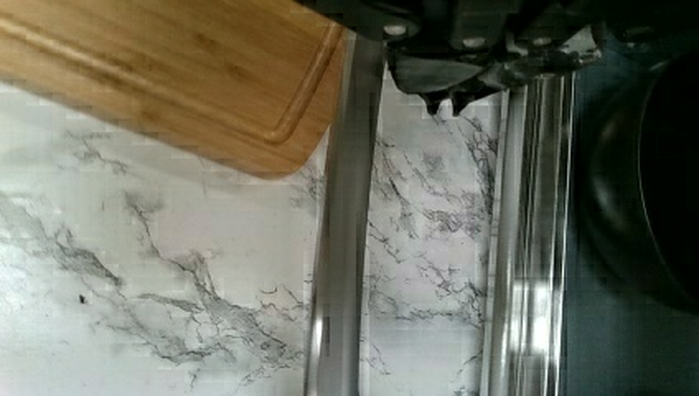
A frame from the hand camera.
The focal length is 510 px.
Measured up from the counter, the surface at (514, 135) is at 1.9 cm.
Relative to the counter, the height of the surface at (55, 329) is 0.0 cm.
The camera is 27.2 cm above the counter.
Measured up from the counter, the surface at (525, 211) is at 2.6 cm.
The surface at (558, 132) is 4.1 cm above the counter.
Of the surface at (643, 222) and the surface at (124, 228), the surface at (124, 228) is lower.
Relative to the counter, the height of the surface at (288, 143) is 1.9 cm.
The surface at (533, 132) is 2.7 cm above the counter.
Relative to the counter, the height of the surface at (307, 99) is 1.8 cm.
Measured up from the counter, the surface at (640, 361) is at 3.5 cm.
